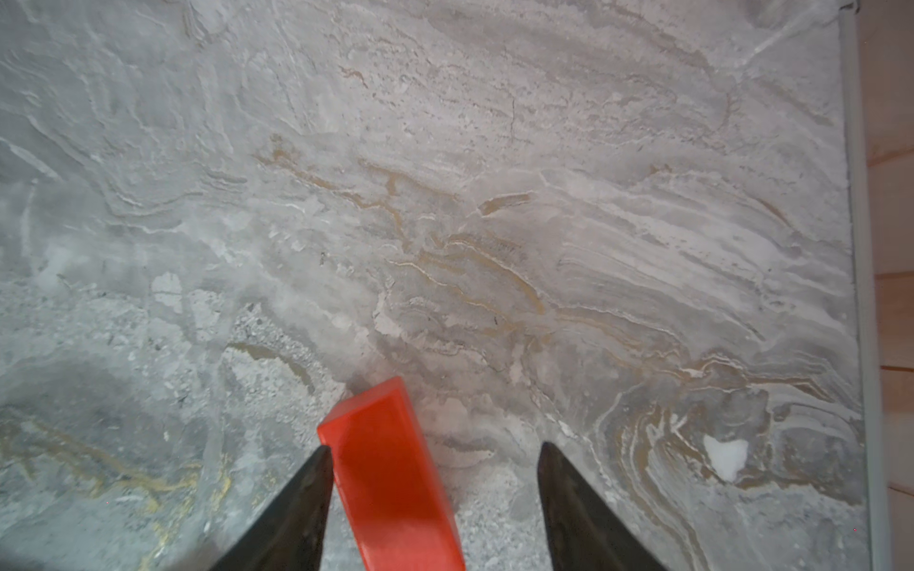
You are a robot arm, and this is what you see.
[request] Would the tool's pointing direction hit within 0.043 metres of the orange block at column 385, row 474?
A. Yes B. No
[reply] A
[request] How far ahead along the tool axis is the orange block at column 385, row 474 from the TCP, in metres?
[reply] 0.008 metres
